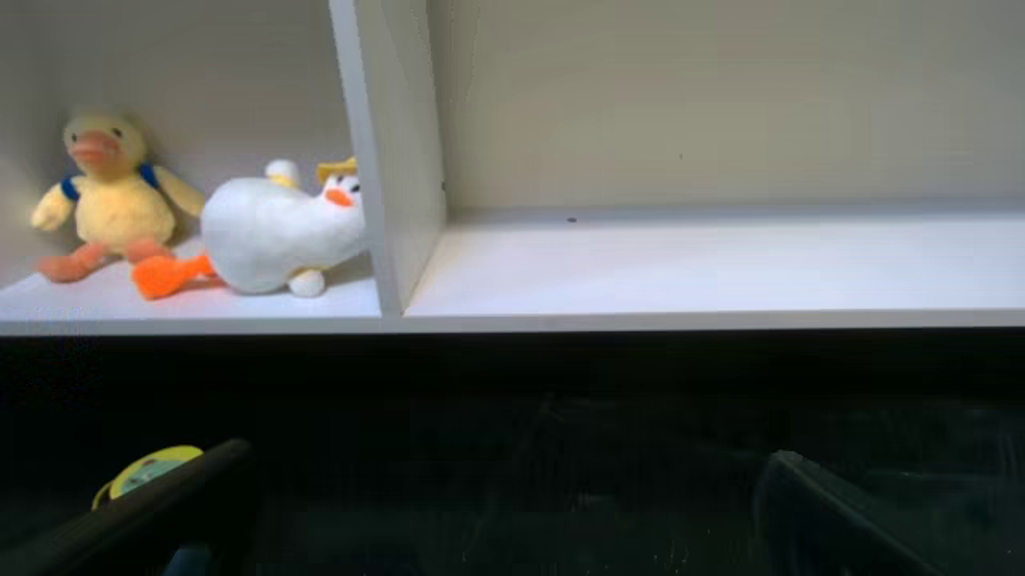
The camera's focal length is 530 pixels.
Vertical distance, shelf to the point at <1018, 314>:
0 centimetres
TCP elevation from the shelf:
9 centimetres
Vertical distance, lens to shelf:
16 centimetres
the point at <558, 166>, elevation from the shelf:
4 centimetres
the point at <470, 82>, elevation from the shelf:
11 centimetres
